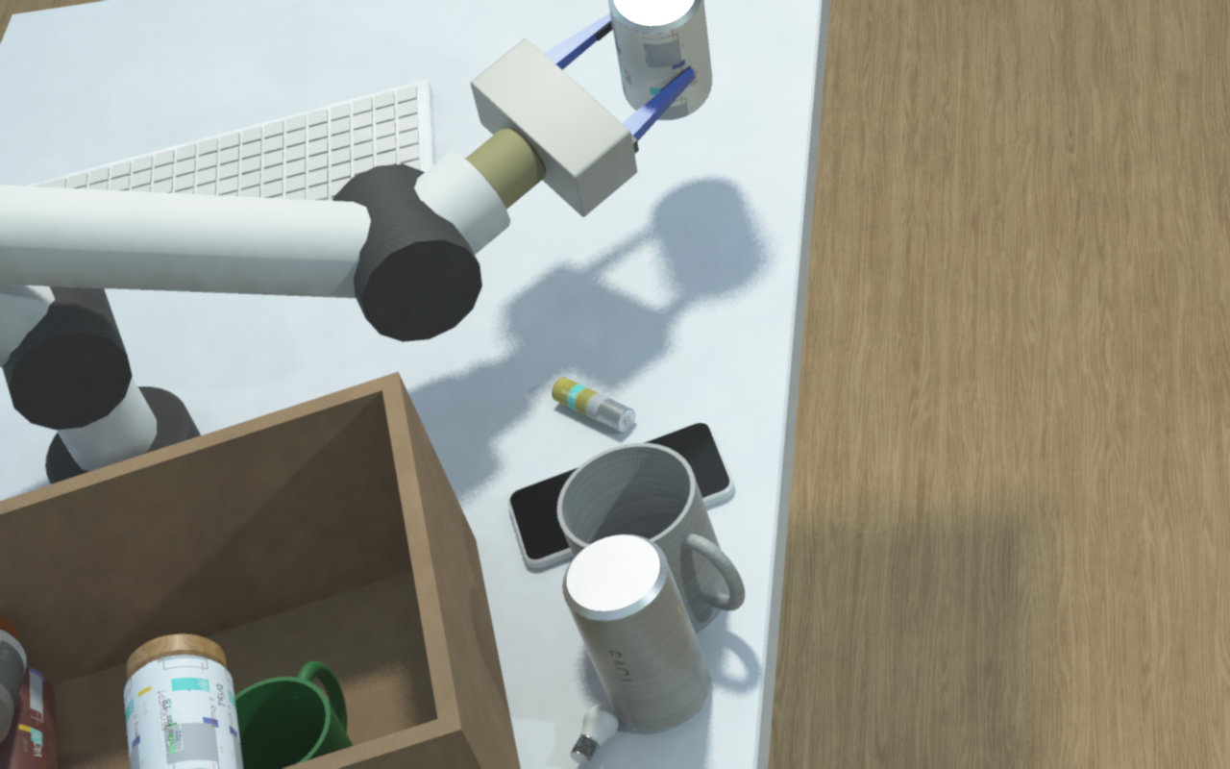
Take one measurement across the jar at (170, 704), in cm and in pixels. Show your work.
True span ≈ 6.4 cm
Opposite edges: (125, 708), (234, 699)
Apparent span = √((234 − 125)² + (708 − 699)²) = 109 px
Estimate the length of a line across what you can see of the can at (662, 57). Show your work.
True span ≈ 6.5 cm
Opposite edges: (618, 62), (709, 52)
Apparent span = √((709 − 618)² + (62 − 52)²) = 92 px
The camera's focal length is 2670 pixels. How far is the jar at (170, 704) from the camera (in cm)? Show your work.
Distance from the camera = focal length × true span / apparent span = 2670 × 6.4 / 109 = 156.8 cm
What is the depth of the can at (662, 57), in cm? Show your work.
Distance from the camera = focal length × true span / apparent span = 2670 × 6.5 / 92 = 188.6 cm
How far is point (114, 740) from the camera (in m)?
1.784
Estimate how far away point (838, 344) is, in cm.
318.7
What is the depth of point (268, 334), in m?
2.031
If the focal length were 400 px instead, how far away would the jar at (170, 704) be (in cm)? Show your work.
Distance from the camera = focal length × true span / apparent span = 400 × 6.4 / 109 = 23.5 cm
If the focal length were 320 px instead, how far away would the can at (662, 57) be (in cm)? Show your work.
Distance from the camera = focal length × true span / apparent span = 320 × 6.5 / 92 = 22.6 cm
